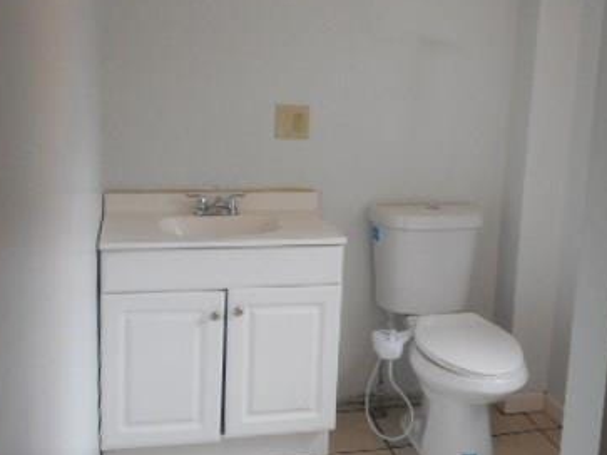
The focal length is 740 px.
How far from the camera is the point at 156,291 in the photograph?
93.5 inches

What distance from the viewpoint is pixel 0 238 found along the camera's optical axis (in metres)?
0.82

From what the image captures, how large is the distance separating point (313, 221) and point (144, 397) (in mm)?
819

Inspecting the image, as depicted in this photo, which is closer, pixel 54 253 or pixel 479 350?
pixel 54 253

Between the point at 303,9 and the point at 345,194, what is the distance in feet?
2.37

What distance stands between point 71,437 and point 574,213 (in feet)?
6.70

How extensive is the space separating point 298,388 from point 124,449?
1.93ft

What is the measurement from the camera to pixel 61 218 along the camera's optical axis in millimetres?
1336

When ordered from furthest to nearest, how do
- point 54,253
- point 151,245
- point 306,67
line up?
point 306,67 > point 151,245 > point 54,253

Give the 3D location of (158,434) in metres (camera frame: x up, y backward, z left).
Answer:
(-0.66, -2.47, 0.46)

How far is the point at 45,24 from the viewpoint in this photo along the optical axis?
1.16 m

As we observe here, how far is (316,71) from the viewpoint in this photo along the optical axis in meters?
2.78

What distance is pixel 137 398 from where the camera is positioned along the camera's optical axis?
243 centimetres

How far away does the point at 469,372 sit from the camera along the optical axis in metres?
2.35

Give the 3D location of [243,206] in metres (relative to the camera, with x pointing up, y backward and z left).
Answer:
(0.08, -2.77, 0.22)

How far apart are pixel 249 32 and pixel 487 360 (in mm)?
1434

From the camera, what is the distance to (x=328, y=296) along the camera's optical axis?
2.49 m

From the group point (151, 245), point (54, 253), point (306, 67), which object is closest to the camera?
point (54, 253)

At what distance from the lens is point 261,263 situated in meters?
2.42

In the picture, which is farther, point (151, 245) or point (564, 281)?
point (564, 281)

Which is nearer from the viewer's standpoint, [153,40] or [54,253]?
[54,253]

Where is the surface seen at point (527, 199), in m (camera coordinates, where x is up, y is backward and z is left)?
(0.11, -2.84, -0.89)

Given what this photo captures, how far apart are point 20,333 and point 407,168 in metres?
2.14
